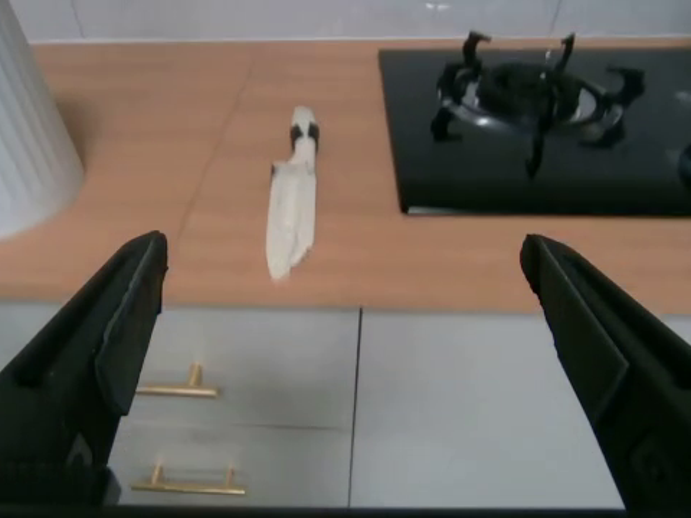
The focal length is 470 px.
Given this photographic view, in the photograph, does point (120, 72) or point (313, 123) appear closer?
point (313, 123)

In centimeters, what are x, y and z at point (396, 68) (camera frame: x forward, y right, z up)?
(63.7, 6.7, 25.4)

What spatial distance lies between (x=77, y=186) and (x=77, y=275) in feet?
0.381

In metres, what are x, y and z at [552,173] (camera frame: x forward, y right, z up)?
(0.467, 0.196, 0.082)

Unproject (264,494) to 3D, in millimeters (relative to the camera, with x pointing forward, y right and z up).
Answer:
(676, -118, -339)

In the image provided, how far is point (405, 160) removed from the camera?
0.477 meters

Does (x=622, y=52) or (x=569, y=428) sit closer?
(x=569, y=428)

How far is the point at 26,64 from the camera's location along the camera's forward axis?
0.364 meters

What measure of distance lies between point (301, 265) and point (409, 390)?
162mm

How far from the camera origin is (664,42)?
742 millimetres

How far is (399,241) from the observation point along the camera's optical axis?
39.5 centimetres

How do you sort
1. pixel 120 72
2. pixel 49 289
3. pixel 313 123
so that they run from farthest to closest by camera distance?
1. pixel 120 72
2. pixel 313 123
3. pixel 49 289

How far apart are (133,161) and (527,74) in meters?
0.460

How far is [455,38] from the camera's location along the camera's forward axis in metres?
0.742

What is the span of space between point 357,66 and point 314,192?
309mm

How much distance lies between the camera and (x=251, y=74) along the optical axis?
25.07 inches

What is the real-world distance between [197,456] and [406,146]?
0.441m

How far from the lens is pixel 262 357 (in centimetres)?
39.7

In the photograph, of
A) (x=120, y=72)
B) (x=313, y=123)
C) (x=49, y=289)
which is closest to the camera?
(x=49, y=289)

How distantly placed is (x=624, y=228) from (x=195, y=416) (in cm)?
44.2

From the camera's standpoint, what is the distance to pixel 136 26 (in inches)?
29.29

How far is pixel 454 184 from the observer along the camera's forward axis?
44.9 centimetres
